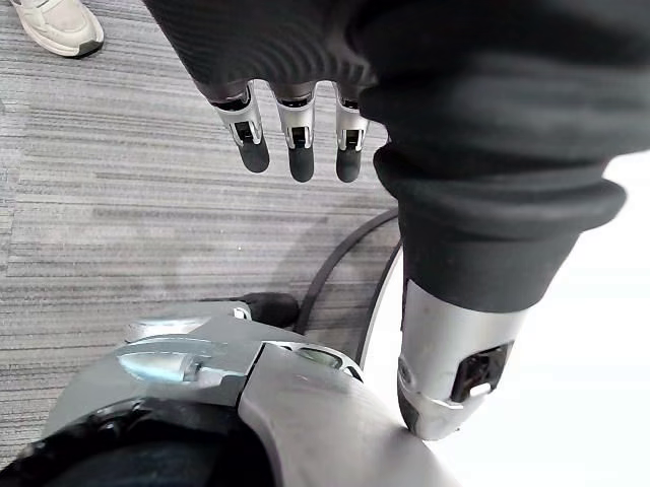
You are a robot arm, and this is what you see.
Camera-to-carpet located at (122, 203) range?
~22.0 in
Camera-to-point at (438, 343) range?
~2.9 in
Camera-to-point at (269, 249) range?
~24.0 in
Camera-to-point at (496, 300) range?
~2.5 in
